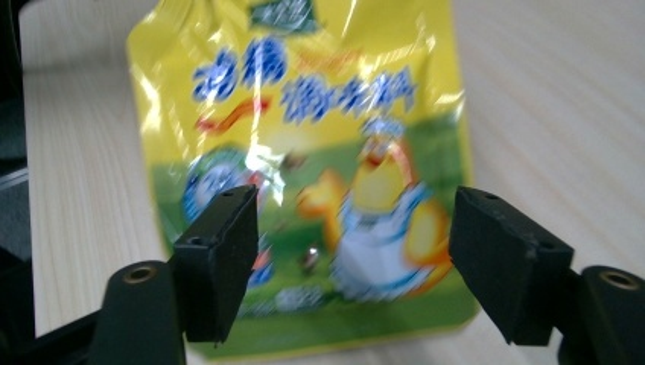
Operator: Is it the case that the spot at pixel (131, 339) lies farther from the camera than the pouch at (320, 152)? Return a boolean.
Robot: False
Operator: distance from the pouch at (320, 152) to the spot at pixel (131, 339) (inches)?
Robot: 4.2
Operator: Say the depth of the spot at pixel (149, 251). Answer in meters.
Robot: 0.194
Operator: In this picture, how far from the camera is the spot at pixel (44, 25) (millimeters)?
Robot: 325
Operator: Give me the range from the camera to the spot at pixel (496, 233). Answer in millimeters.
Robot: 78
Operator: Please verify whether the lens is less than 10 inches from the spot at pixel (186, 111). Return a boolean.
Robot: True
